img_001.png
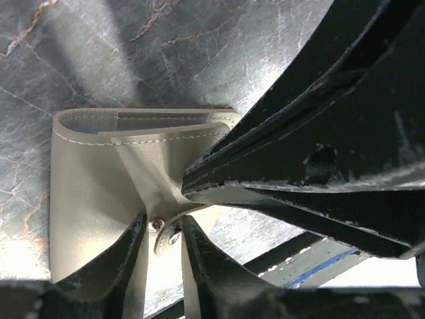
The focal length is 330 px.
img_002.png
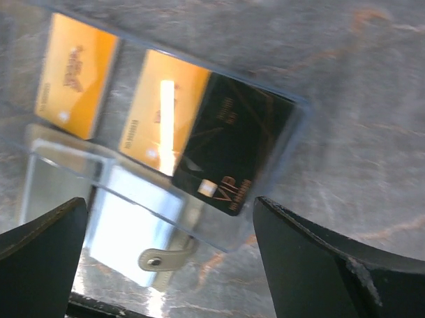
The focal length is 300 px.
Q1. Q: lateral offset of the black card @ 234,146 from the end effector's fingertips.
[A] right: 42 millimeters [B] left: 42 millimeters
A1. [A]

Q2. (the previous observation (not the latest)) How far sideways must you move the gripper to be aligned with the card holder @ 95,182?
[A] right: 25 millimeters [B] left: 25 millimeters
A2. [B]

